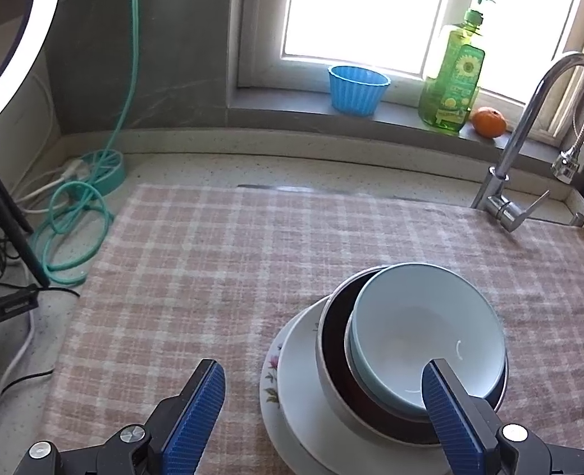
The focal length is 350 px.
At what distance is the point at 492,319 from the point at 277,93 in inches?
22.10

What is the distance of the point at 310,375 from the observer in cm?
25.0

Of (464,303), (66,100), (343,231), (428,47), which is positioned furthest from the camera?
(428,47)

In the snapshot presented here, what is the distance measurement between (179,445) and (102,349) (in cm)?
28.2

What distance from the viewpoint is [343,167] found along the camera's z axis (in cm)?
60.8

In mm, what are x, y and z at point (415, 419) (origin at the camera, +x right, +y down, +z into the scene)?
(68, 101, 165)

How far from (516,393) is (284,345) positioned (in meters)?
0.259

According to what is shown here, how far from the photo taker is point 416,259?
1.349 feet

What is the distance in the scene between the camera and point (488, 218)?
0.498 meters

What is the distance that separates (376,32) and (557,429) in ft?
2.370

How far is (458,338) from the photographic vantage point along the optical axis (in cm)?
21.5

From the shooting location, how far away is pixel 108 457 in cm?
6.2

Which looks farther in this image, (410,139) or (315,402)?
(410,139)

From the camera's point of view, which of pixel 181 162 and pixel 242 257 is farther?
pixel 181 162

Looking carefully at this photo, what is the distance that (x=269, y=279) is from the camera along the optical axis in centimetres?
37.3

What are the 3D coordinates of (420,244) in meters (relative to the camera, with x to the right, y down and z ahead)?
(0.168, 0.008, 0.433)

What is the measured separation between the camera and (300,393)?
23.5cm

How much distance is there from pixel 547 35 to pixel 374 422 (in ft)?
2.931

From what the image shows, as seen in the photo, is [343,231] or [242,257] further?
[343,231]

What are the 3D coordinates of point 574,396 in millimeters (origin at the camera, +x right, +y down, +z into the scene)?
(340, 184, 279)

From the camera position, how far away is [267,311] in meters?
0.343

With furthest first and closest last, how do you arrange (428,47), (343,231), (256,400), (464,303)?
(428,47)
(343,231)
(256,400)
(464,303)

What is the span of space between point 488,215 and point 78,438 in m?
0.624
